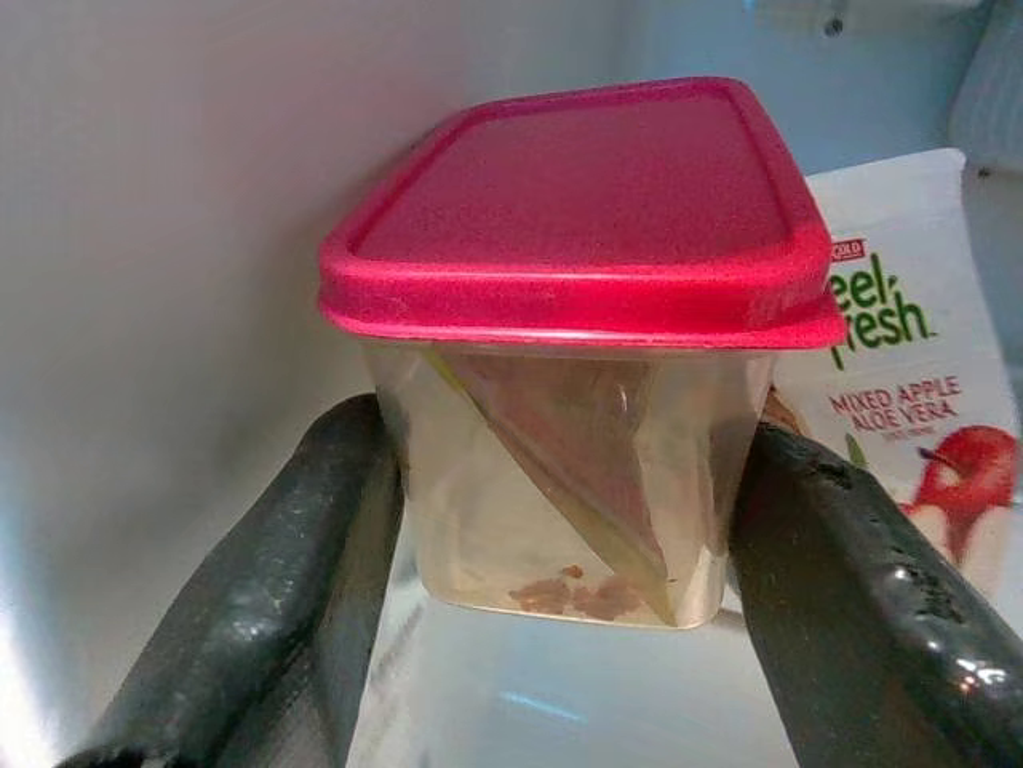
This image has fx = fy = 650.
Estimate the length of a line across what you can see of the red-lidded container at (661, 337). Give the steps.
True size ≈ 5.6 cm
Opposite edges: (397, 436), (825, 276)
Size in pixels = √((825 - 397)² + (436 - 276)²) = 457 px
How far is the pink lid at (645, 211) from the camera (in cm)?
8.5
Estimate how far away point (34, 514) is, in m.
0.068
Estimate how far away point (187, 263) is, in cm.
7.9
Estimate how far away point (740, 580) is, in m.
0.094
